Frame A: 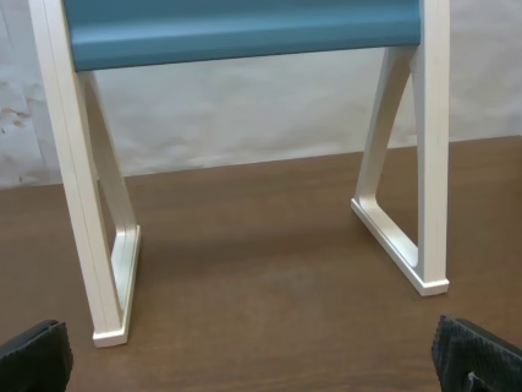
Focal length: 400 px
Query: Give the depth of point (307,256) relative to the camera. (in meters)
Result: 0.43
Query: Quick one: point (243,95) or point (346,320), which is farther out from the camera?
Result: point (243,95)
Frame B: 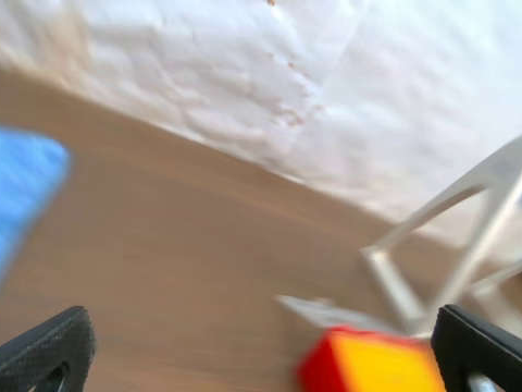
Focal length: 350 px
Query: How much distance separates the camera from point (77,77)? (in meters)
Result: 0.53
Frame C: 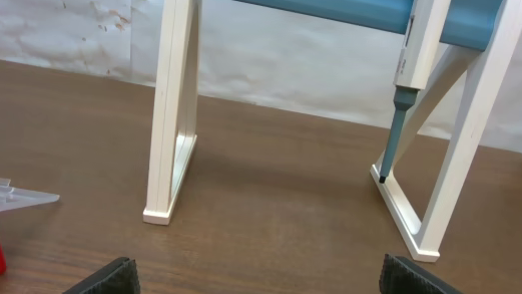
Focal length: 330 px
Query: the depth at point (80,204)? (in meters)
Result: 0.33
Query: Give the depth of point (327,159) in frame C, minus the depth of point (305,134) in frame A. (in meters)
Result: -0.15
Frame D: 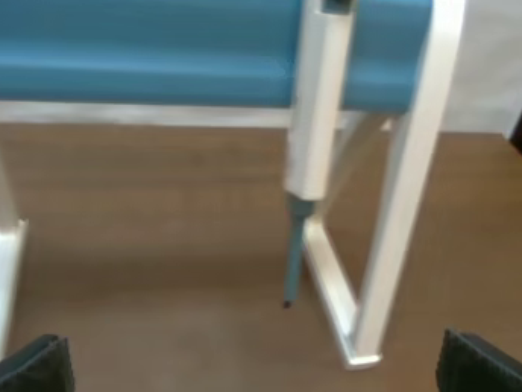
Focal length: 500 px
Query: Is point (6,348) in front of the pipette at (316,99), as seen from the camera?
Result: No.
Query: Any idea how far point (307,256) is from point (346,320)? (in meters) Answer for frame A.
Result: 0.10
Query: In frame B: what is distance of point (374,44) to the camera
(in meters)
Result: 0.60
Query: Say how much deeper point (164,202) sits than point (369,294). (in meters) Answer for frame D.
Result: 0.14
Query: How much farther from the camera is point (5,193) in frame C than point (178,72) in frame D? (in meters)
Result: 0.05
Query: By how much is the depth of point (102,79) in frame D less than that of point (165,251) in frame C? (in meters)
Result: 0.05
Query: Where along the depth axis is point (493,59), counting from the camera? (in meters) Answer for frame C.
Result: 0.29
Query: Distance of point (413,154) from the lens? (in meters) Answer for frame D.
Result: 0.32
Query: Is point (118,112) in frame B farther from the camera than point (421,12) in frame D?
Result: Yes.
